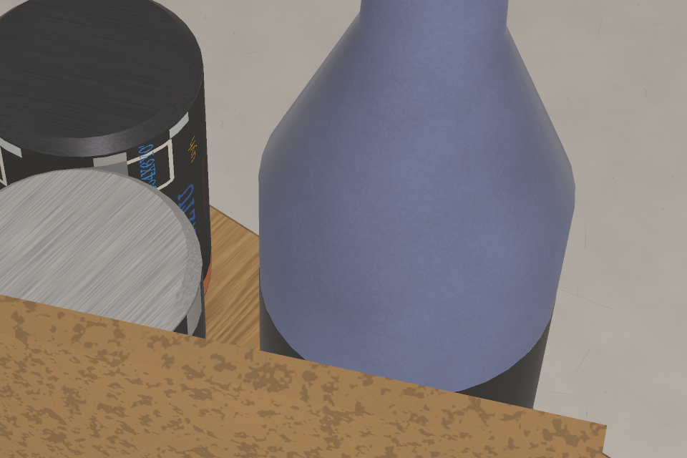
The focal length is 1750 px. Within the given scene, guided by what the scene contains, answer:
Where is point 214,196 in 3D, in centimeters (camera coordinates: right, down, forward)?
(-10.7, -2.7, 145.4)

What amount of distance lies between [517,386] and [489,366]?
0.023 m

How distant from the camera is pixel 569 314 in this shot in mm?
1389

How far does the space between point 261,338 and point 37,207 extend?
9.2 cm

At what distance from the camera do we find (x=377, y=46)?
0.371 meters

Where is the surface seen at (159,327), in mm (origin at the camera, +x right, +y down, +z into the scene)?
(-51, 27, 486)

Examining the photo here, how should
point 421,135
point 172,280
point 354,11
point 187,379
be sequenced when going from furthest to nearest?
point 354,11, point 172,280, point 421,135, point 187,379

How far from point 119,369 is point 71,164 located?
0.635ft

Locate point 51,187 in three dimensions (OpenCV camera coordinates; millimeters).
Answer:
(-86, -12, 514)

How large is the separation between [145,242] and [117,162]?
40 mm

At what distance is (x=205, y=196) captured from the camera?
1.931 ft

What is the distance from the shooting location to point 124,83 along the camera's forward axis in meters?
0.542

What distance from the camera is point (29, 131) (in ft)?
1.733

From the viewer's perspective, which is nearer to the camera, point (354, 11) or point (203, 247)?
point (203, 247)

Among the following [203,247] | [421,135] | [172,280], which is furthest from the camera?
[203,247]

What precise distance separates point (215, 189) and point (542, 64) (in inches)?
12.72

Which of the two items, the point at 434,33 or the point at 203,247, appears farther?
the point at 203,247

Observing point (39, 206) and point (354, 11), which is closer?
point (39, 206)

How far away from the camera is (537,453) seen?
1.096 feet

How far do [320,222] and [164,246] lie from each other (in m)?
0.116

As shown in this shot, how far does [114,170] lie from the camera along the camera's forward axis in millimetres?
535

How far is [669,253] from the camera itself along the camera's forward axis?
1.431 metres

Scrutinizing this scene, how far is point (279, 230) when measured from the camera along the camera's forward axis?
40.6cm
